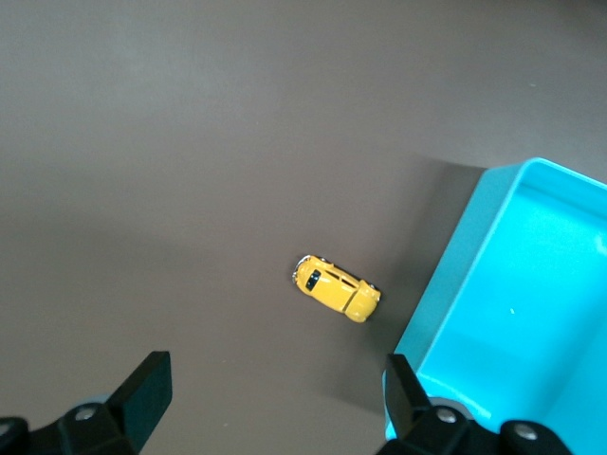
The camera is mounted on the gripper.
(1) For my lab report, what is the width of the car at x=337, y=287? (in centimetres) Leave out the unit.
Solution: 4.6
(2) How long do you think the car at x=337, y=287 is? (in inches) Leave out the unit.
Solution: 4.2
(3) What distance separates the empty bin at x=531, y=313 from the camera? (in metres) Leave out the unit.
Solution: 0.446
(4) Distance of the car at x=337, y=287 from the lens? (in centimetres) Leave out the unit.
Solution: 42.2
